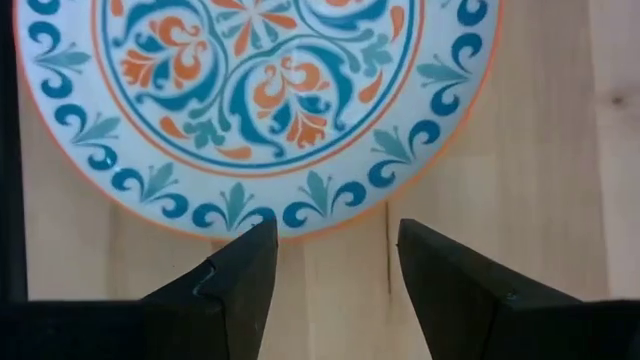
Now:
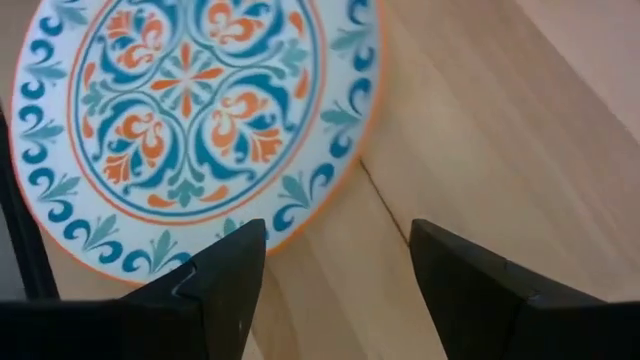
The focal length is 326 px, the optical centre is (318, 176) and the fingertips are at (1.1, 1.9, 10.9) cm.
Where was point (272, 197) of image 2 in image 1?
[292, 186]
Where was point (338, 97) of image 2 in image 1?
[400, 125]
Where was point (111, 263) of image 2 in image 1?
[100, 171]
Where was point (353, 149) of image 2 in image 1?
[393, 188]
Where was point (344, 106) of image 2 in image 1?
[402, 138]
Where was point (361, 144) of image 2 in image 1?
[401, 187]
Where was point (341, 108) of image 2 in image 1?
[398, 138]
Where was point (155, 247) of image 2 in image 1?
[152, 175]
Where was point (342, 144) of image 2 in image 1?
[384, 175]
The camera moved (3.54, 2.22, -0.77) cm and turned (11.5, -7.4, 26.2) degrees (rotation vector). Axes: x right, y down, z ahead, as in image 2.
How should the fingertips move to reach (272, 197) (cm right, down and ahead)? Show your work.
In image 1: (292, 186)
Lens distortion: small
With the camera's turn undone = (292, 186) rotated by (-11.5, 7.4, -26.2) degrees = (355, 252)
Parallax in x = 355 - 272 = 83 px
Pixels from centre = 355 - 318 = 37 px
Depth = (focal length · move right - pixels from centre · move ahead) / parallax = (326 · 3.54 - 37 · (-0.77)) / 83 = (1154.04 - (-28.49)) / 83 = 1182.53 / 83 = 14.2 cm
Right of the camera = (x - centre x) · depth / focal length = (272 - 318) · 14.2 / 326 = -2.0 cm
Down from the camera = (y - centre y) · depth / focal length = (197 - 176) · 14.2 / 326 = 0.9 cm
From the fingertips = (right, down, depth) - fingertips = (-2.0, 0.9, 14.2) - (1.1, 1.9, 10.9) = (-3.1, -1.0, 3.3) cm
Between the fingers? no
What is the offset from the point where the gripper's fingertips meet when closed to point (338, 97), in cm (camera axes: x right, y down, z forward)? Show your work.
In image 1: (400, 125)
Lens distortion: small
With the camera's turn undone = (400, 125) rotated by (-11.5, 7.4, -26.2) degrees = (426, 147)
Parallax in x = 426 - 338 = 88 px
Pixels from centre = 426 - 318 = 108 px
Depth = (focal length · move right - pixels from centre · move ahead) / parallax = (326 · 3.54 - 108 · (-0.77)) / 88 = (1154.04 - (-83.16)) / 88 = 1237.2 / 88 = 14.1 cm
Right of the camera = (x - centre x) · depth / focal length = (338 - 318) · 14.1 / 326 = 0.9 cm
Down from the camera = (y - centre y) · depth / focal length = (97 - 176) · 14.1 / 326 = -3.4 cm
From the fingertips = (right, down, depth) - fingertips = (0.9, -3.4, 14.1) - (1.1, 1.9, 10.9) = (-0.2, -5.3, 3.2) cm
Between the fingers? no
